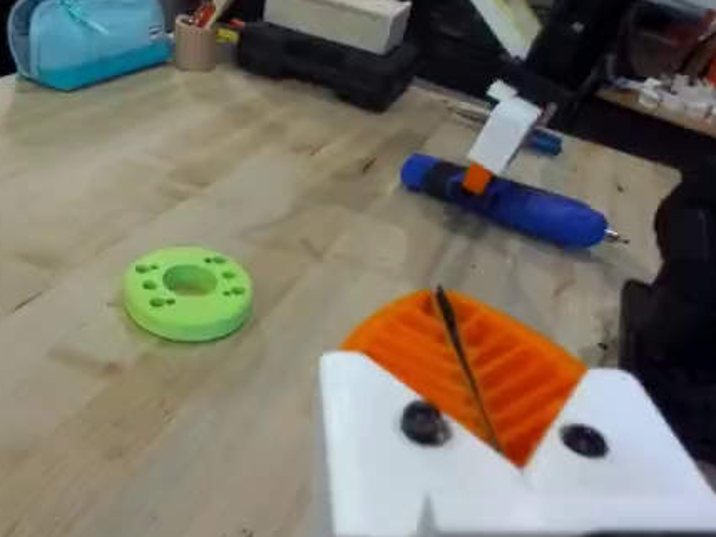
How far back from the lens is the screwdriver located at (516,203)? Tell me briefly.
Estimated at 60.8 centimetres.
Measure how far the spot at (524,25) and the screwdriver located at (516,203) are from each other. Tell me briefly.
The distance is about 16.1 centimetres.
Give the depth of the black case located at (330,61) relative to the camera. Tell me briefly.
80.3 centimetres.
